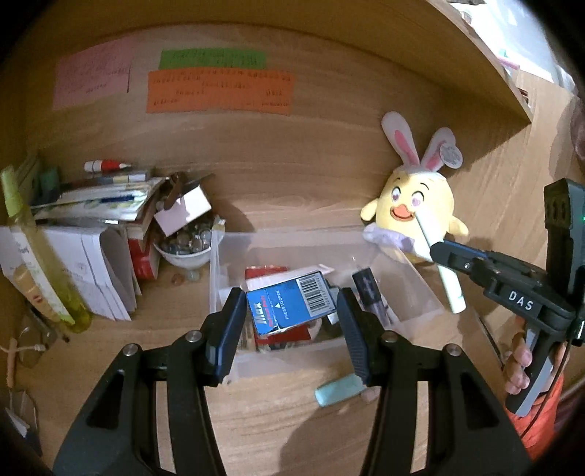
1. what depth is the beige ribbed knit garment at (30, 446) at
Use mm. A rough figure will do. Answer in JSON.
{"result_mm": null}
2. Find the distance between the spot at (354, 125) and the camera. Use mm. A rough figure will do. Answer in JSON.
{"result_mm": 337}
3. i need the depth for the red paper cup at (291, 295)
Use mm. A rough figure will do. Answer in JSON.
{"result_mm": null}
